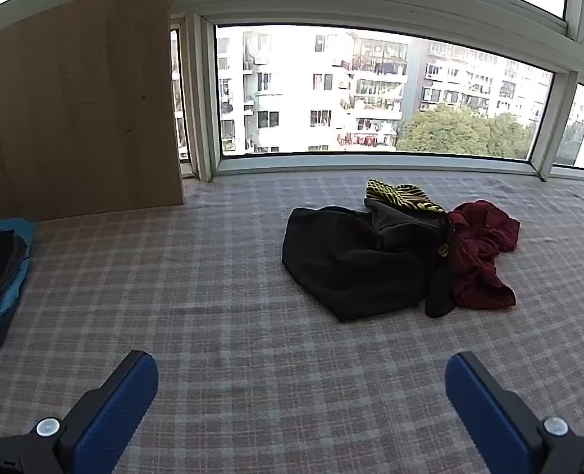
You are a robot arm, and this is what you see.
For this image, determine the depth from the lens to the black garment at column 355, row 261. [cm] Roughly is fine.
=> roughly 46 centimeters
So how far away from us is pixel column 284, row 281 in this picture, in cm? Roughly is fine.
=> roughly 47 centimeters
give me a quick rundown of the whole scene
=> A wide checked surface sits by a large window, with a heap of crumpled black and dark red fabric plus a yellow-and-black striped piece on it. A wooden panel stands at the upper left, and something blue and black is cut off at the left edge. Two dark blue gripper fingers show at the bottom, and pale apartment blocks and greenery are visible outside.
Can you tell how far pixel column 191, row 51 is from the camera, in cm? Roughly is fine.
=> roughly 53 centimeters
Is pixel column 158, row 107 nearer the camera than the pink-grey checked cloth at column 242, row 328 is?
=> no
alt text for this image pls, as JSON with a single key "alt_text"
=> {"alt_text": "Two gripper fingers over a checked surface with crumpled dark and red fabric near a window overlooking apartment buildings"}
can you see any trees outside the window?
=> Yes, on the right side.
